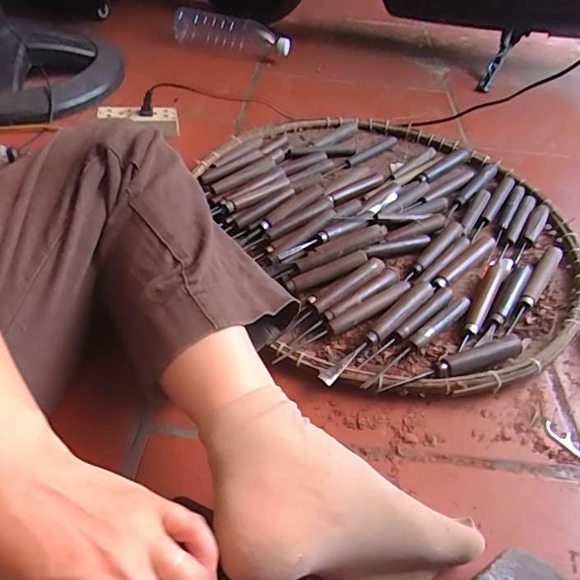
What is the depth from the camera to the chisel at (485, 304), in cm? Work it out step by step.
Edge pixels: (506, 258), (457, 351)
True size across the line of sight ~ 12.6 cm
Size in pixels = sqrt((506 - 457)**2 + (351 - 258)**2) = 105 px
Focal length ~ 470 px
Distance = focal length * true size / size in pixels = 470 * 12.6 / 105 = 56.4 cm
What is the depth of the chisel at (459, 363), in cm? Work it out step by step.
Edge pixels: (379, 392), (522, 344)
True size across the line of sight ~ 15.3 cm
Size in pixels = sqrt((522 - 379)**2 + (392 - 344)**2) = 151 px
Distance = focal length * true size / size in pixels = 470 * 15.3 / 151 = 47.6 cm
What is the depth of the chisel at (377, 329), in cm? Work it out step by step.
Edge pixels: (322, 382), (430, 283)
True size across the line of sight ~ 15.6 cm
Size in pixels = sqrt((430 - 322)**2 + (382 - 283)**2) = 147 px
Distance = focal length * true size / size in pixels = 470 * 15.6 / 147 = 49.9 cm
